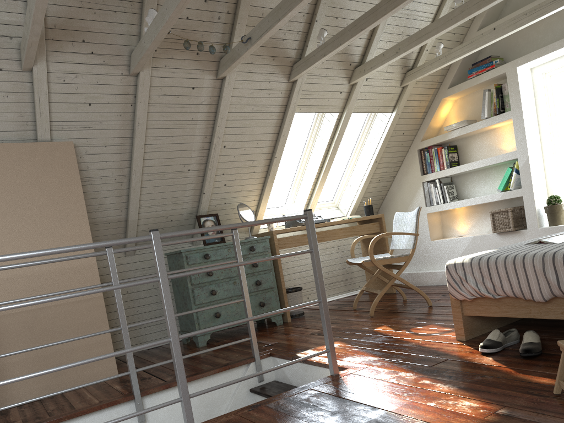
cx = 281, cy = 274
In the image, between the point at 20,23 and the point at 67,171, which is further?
the point at 67,171

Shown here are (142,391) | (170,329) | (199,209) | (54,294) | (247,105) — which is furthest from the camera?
(199,209)

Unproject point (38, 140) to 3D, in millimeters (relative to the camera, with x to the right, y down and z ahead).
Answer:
(-1500, -827, 2981)

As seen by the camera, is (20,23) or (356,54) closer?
(20,23)

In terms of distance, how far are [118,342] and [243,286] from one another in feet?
4.96

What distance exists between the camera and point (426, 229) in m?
5.01

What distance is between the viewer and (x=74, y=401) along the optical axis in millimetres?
2750

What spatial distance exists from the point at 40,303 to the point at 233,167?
2.51 meters

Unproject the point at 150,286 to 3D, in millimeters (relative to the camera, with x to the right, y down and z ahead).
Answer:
(-1121, 99, 4115)

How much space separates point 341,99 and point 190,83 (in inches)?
53.8

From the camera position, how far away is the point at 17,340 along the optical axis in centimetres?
287

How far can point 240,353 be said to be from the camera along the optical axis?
3.28m

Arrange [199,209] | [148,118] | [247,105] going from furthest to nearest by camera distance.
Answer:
[199,209] → [247,105] → [148,118]

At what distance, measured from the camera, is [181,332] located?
3989 mm

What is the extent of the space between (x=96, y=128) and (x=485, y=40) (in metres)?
2.84

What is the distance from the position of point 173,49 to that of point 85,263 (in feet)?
4.79

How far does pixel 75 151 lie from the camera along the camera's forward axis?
319 centimetres

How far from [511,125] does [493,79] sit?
43 centimetres

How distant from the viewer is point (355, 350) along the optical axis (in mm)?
2827

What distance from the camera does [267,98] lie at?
144 inches

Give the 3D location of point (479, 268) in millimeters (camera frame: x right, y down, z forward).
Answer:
(979, -30, 2402)

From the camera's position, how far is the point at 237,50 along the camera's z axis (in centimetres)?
305

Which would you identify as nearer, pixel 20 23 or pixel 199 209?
pixel 20 23
